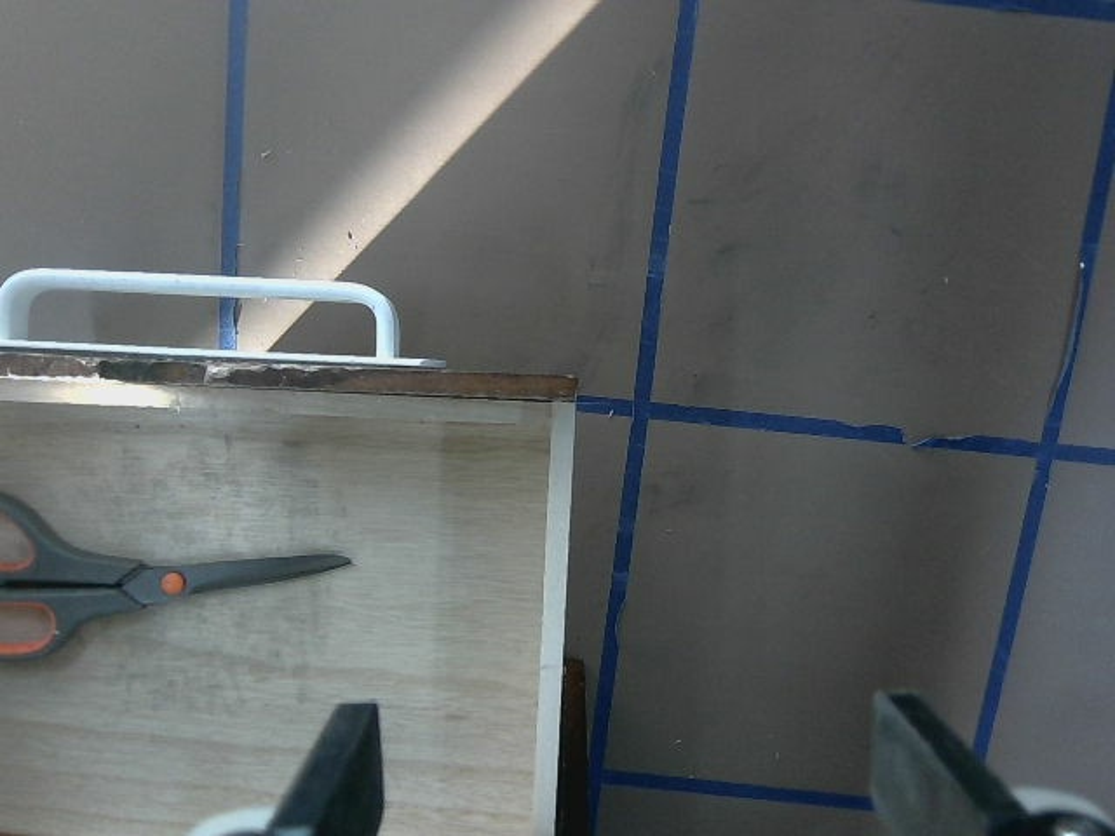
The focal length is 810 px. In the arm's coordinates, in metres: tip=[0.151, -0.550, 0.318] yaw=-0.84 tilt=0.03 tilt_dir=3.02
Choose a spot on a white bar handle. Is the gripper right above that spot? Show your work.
White bar handle: at (25, 286)
Spot straight below the gripper: (596, 454)
Error right in the picture: about -0.233 m
Error up in the picture: about 0.097 m
Picture right, in the arm's axes = (cos(yaw), sin(yaw)) = (cos(-0.84), sin(-0.84)) = (0.667, -0.745)
Picture up, in the arm's axes = (-sin(yaw), cos(yaw)) = (0.745, 0.667)
Move = error right * picture right + error up * picture up = -0.233 * (0.667, -0.745) + 0.097 * (0.745, 0.667) = (-0.083, 0.238) m
New position = tip + move = (0.151, -0.550) + (-0.083, 0.238) = (0.068, -0.312) m
Distance to move = sqrt((-0.083)^2 + 0.238^2) = 0.252 m
Lined up (within 0.02 m)? 0.252 >= 0.02, so no
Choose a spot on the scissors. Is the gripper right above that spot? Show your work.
Scissors: at (56, 584)
Spot straight below the gripper: (596, 454)
Error right in the picture: about -0.246 m
Error up in the picture: about -0.035 m
Picture right, in the arm's axes = (cos(yaw), sin(yaw)) = (cos(-0.84), sin(-0.84)) = (0.667, -0.745)
Picture up, in the arm's axes = (-sin(yaw), cos(yaw)) = (0.745, 0.667)
Move = error right * picture right + error up * picture up = -0.246 * (0.667, -0.745) + (-0.035) * (0.745, 0.667) = (-0.190, 0.160) m
New position = tip + move = (0.151, -0.550) + (-0.190, 0.160) = (-0.039, -0.390) m
Distance to move = sqrt((-0.190)^2 + 0.160^2) = 0.248 m
Lined up (within 0.02 m)? 0.248 >= 0.02, so no
